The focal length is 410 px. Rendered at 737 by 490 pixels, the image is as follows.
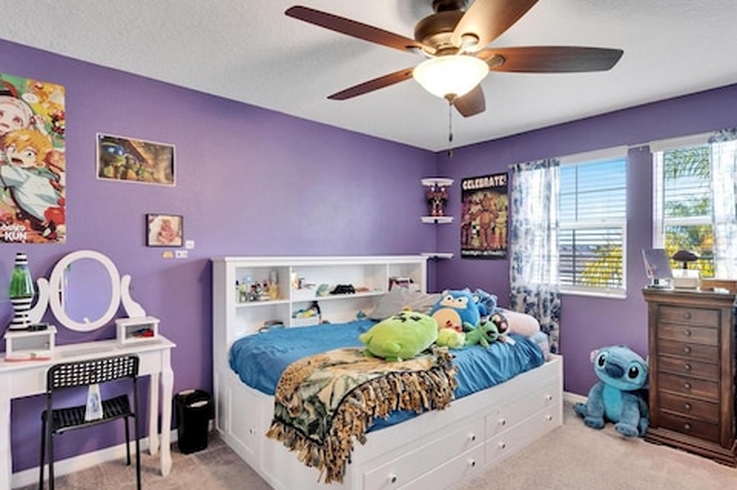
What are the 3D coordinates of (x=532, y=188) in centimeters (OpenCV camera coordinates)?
(160, -54, 392)

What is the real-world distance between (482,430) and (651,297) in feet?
5.23

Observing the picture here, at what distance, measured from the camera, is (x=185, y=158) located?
127 inches

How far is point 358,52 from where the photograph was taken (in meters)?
2.55

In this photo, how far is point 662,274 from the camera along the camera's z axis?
9.27 feet

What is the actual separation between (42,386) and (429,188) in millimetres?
3828

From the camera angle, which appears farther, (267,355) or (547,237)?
(547,237)

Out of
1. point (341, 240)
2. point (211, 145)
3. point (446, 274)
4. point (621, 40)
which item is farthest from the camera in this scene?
point (446, 274)

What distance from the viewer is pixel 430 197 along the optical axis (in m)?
4.79

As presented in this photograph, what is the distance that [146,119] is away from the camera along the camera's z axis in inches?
121

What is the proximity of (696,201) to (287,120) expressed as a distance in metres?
3.36

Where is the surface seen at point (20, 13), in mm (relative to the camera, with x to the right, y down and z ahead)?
(-1738, -1156, 2332)

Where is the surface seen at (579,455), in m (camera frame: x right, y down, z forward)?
(1.44, 1.43, 2.60)

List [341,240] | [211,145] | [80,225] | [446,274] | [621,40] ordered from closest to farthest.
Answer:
[621,40], [80,225], [211,145], [341,240], [446,274]

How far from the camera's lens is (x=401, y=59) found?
8.54ft

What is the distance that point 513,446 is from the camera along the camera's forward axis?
8.72 feet

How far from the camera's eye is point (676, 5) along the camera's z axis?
1.95 meters

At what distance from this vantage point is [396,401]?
196 cm

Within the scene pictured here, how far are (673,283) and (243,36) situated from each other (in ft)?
10.6

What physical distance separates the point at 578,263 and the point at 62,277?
3.95 metres

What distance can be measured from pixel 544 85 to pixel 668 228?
5.00 ft

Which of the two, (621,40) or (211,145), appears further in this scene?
(211,145)
